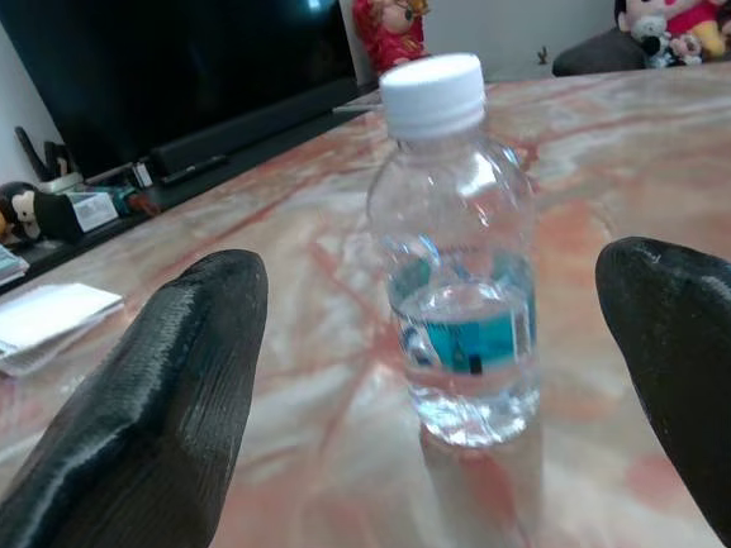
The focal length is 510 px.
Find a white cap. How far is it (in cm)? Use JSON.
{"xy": [435, 98], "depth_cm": 13.7}
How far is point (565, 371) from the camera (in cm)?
22.5
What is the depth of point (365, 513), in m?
0.187
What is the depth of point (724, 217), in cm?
30.6
